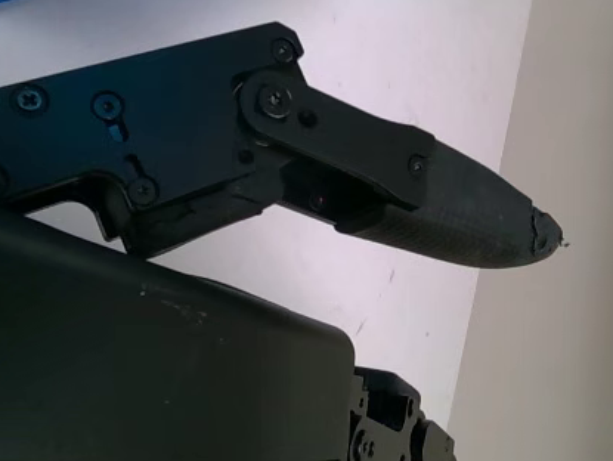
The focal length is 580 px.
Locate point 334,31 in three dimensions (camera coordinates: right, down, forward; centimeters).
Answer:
(1.6, -11.3, 32.1)

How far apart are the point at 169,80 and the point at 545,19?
2.380ft

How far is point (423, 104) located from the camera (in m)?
0.429

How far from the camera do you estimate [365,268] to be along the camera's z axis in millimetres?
376

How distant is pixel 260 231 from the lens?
28.3cm

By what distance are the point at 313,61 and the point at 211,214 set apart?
0.242 meters

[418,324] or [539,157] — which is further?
[539,157]

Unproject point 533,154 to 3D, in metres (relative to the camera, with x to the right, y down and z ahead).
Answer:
(0.261, -0.088, 0.657)

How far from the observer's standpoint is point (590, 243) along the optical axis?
2.066 ft

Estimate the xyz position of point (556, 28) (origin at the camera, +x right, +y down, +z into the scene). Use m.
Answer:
(0.305, -0.246, 0.685)

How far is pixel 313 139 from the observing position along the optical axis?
86 mm

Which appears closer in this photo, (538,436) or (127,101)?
(127,101)

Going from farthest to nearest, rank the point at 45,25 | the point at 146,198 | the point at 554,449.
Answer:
1. the point at 554,449
2. the point at 45,25
3. the point at 146,198

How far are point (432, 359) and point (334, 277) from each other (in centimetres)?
18.3

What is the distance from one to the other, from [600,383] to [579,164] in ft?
0.774

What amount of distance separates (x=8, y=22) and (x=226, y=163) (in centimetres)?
13.0

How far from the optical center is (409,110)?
0.413 metres

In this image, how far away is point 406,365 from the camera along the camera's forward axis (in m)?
0.444

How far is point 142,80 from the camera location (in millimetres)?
77

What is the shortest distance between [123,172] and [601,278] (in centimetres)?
64.7

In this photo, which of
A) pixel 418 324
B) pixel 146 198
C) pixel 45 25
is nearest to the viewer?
pixel 146 198

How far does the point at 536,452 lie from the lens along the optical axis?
1.974 ft
